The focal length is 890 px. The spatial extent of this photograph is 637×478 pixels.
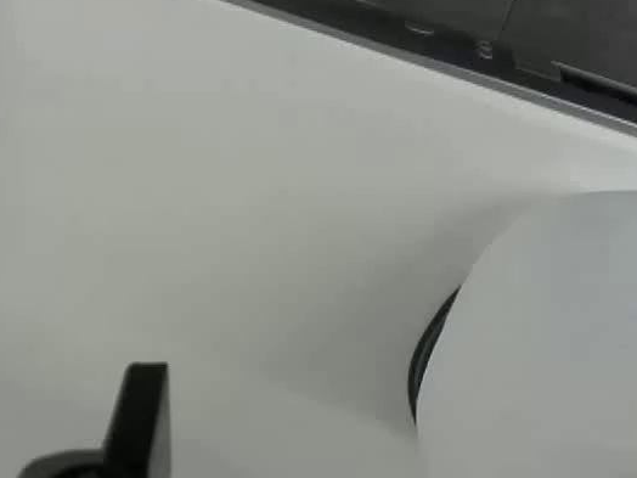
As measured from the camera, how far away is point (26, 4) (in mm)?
471

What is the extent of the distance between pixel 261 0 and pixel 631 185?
21.3cm

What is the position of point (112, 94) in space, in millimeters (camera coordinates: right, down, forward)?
(-113, -79, 482)

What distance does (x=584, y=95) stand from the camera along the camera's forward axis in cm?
49.8

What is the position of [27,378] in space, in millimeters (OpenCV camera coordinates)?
(-183, 88, 544)

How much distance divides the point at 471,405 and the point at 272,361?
0.186 m

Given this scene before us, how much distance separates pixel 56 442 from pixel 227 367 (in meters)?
0.128

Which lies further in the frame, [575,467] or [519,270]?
[519,270]

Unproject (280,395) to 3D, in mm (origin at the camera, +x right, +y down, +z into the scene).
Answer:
(-23, 95, 532)

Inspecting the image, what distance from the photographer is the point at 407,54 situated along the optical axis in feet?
1.527

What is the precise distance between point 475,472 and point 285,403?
0.216 m

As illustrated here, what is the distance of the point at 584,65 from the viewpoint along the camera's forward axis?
1272mm

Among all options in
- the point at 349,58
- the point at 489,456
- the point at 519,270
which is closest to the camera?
the point at 489,456

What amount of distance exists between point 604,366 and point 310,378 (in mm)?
228

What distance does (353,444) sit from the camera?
0.538 m

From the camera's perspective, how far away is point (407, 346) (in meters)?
0.515

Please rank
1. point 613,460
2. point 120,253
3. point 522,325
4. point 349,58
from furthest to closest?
point 120,253, point 349,58, point 522,325, point 613,460

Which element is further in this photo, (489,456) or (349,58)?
(349,58)

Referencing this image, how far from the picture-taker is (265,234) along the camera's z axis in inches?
19.70

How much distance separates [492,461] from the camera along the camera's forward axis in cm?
32.9

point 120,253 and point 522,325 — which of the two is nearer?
point 522,325

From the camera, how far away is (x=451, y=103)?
0.469 m

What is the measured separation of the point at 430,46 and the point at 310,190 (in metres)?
0.100
